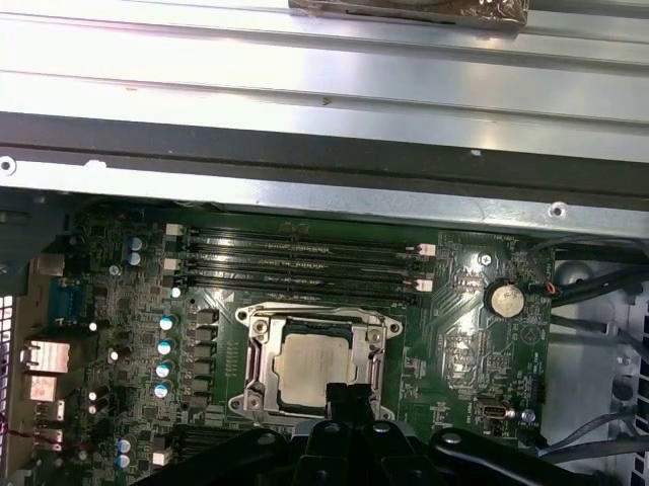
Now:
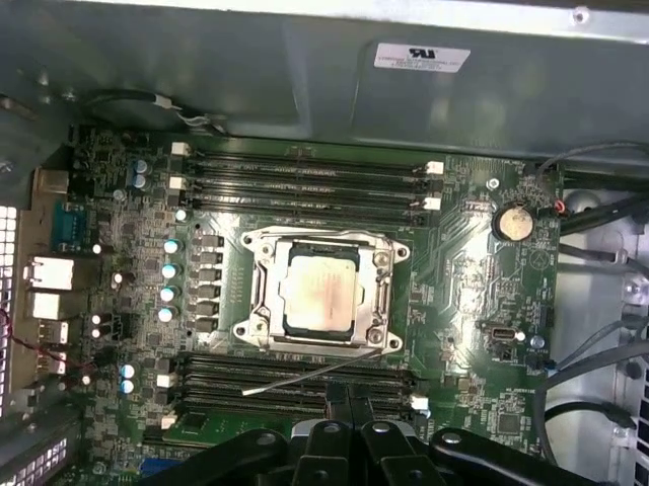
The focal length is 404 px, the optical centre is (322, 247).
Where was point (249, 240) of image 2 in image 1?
[244, 315]
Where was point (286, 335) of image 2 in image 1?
[280, 410]
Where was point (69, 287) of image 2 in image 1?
[65, 370]
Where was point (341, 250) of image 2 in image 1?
[334, 327]
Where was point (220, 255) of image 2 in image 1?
[215, 330]
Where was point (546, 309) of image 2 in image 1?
[537, 383]
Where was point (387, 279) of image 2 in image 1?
[380, 356]
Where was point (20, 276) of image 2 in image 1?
[17, 361]
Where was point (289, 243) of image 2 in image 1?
[283, 320]
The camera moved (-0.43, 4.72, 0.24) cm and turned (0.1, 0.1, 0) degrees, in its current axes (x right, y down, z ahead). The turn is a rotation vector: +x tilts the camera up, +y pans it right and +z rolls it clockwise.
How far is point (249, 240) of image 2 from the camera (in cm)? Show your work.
In image 1: (244, 315)
Lens distortion: small
Corrected for the turn = (244, 315) rotated by (-0.1, -0.1, 0) degrees = (243, 316)
Shift in y = 316 − 240 = 76 px
Pixels from centre = 316 − 247 = 69 px
Depth = (focal length × move down − pixels from centre × move ahead) / shift = (404 × 4.72 − 69 × 0.24) / 76 = (1906.88 − 16.56) / 76 = 1890.32 / 76 = 24.9 cm
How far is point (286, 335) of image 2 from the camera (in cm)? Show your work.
In image 1: (280, 410)
Lens distortion: small
Corrected for the turn = (280, 410) rotated by (-0.1, -0.1, 0) degrees = (279, 411)
Shift in y = 411 − 335 = 76 px
Pixels from centre = 411 − 247 = 164 px
Depth = (focal length × move down − pixels from centre × move ahead) / shift = (404 × 4.72 − 164 × 0.24) / 76 = (1906.88 − 39.36) / 76 = 1867.52 / 76 = 24.6 cm
